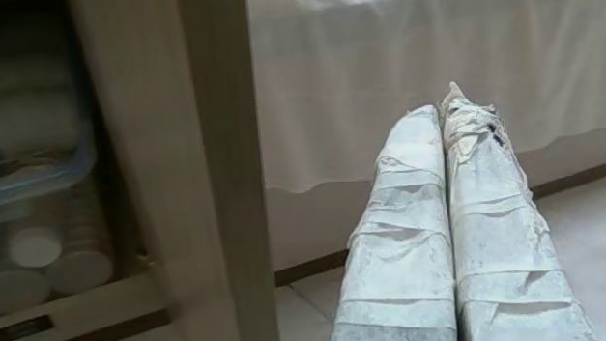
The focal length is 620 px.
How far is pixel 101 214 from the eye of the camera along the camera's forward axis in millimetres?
828

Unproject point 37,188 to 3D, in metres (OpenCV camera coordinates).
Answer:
(-0.285, 0.020, 0.720)

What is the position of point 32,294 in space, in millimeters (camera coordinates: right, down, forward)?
(-342, 158, 852)

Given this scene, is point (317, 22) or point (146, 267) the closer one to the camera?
point (317, 22)

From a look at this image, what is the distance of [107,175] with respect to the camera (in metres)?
0.889

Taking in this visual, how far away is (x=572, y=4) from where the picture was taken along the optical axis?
764 millimetres

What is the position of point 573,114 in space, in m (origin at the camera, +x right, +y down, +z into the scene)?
(0.413, -0.085, 0.900)

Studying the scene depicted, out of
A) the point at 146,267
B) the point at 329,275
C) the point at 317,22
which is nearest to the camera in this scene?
the point at 317,22

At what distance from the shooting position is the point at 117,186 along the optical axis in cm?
88.7

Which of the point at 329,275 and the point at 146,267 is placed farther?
the point at 329,275

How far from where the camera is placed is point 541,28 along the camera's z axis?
30.37 inches

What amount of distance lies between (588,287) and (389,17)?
0.572 metres

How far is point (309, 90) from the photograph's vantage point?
2.354ft

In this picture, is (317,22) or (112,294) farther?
(112,294)

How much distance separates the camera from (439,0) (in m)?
0.705

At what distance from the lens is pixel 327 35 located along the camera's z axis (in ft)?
2.234

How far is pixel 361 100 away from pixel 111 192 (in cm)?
37.3

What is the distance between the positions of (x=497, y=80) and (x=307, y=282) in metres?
0.423

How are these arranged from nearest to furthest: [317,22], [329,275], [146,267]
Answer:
[317,22] < [146,267] < [329,275]

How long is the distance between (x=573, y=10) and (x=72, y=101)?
0.667m

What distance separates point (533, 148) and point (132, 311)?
2.051 ft

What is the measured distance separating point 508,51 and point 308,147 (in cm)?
28.8

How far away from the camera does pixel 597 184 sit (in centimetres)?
111.8
